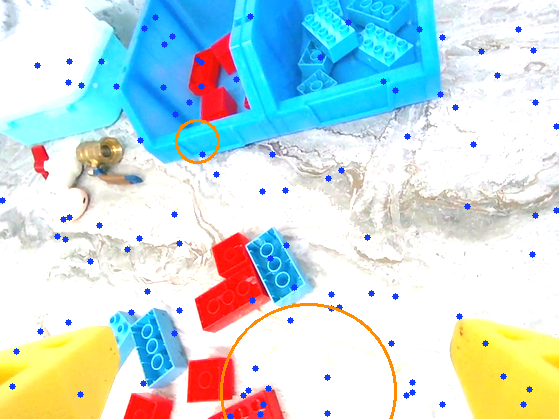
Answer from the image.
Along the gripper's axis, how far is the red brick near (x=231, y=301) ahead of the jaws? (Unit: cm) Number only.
17.0

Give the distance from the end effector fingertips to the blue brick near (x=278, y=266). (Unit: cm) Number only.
20.8

